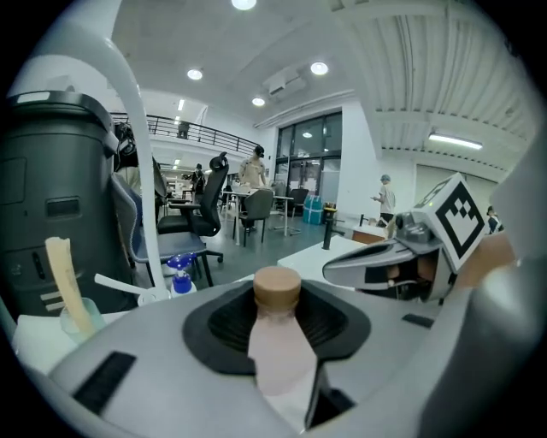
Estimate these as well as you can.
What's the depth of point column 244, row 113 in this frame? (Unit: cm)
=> 477.1
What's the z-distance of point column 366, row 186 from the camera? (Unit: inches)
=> 126.2
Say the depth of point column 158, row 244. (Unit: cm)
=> 57.2
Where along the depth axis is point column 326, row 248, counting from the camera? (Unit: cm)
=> 68.4
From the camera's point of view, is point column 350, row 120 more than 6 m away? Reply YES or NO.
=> NO
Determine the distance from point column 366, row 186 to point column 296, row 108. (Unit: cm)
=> 390.0
